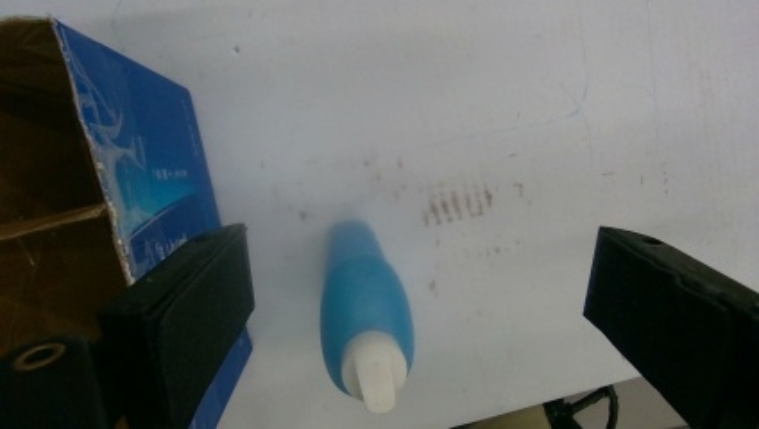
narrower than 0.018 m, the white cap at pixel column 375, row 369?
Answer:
Nope.
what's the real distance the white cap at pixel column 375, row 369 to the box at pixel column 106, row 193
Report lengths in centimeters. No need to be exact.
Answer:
15 cm.
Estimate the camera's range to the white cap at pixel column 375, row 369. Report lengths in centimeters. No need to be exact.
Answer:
19 cm.
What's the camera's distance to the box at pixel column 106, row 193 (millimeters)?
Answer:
182 mm.
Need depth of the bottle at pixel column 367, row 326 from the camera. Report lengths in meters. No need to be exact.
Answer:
0.21 m.
